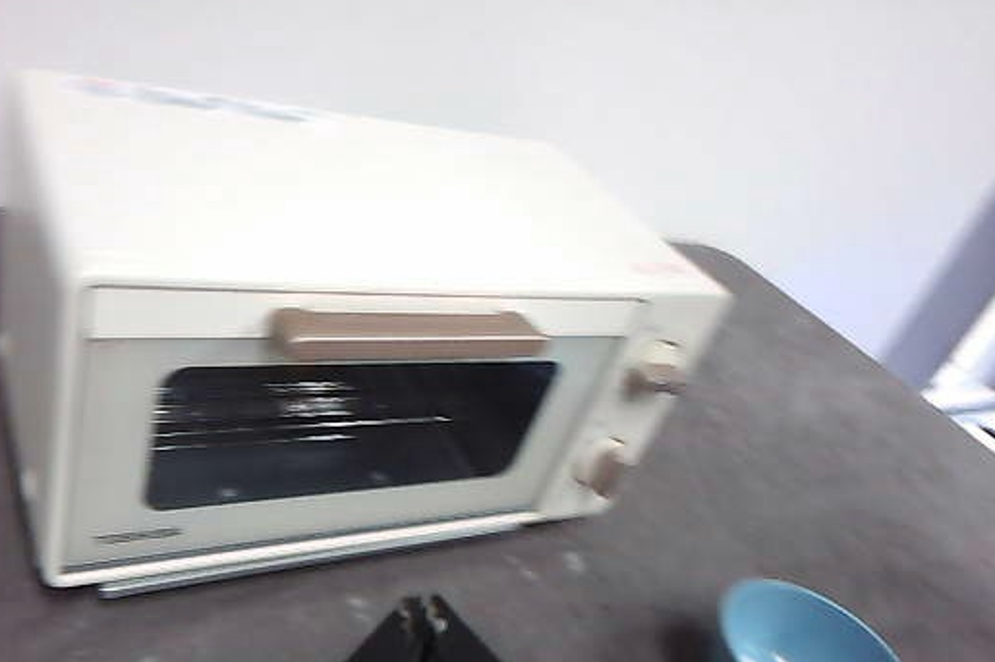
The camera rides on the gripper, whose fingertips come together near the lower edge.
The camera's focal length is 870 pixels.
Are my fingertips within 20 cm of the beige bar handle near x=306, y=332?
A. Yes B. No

B

